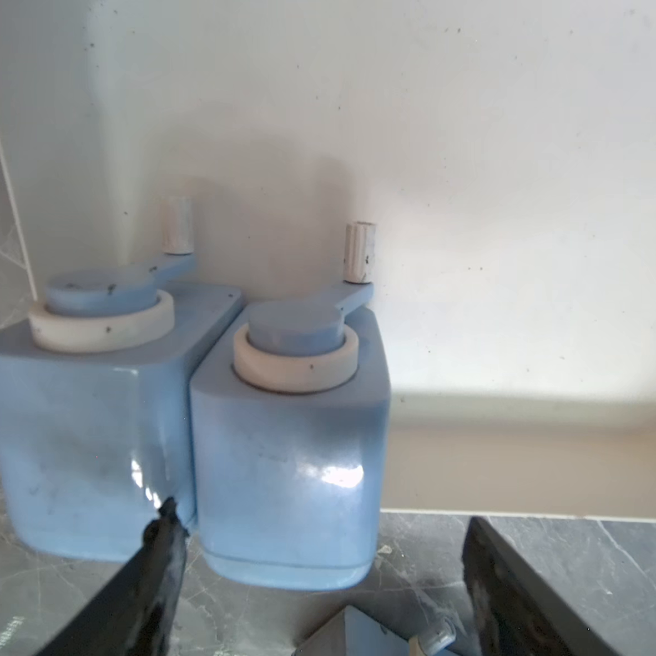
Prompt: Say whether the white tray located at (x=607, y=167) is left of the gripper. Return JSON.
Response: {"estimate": false}

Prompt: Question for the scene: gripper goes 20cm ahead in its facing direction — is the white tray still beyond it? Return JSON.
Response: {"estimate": false}

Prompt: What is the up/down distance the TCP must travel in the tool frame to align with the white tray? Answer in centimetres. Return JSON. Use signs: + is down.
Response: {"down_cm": -7.5}

